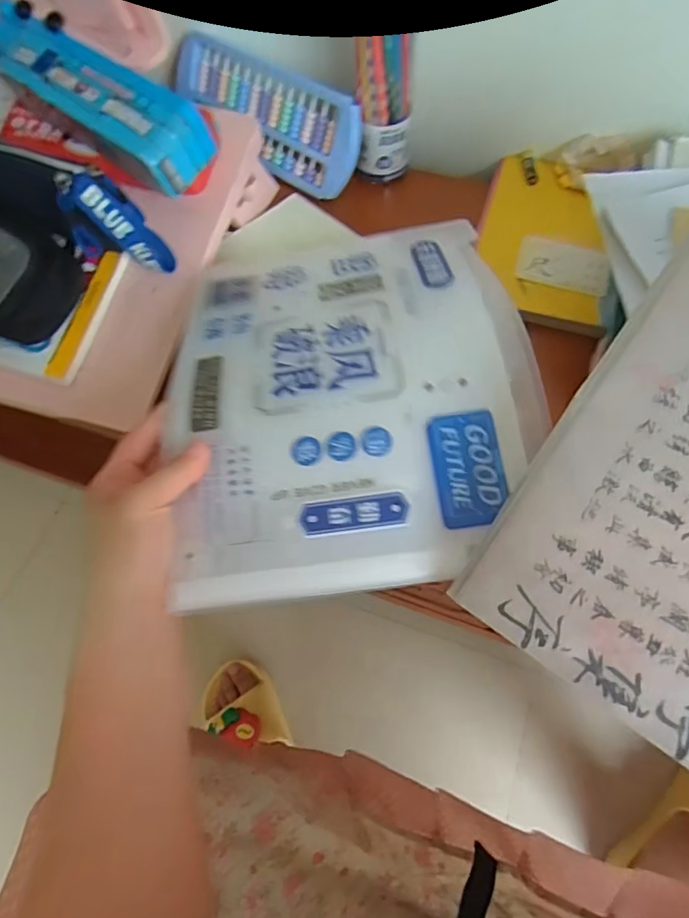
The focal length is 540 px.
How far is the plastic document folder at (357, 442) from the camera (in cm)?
38.0
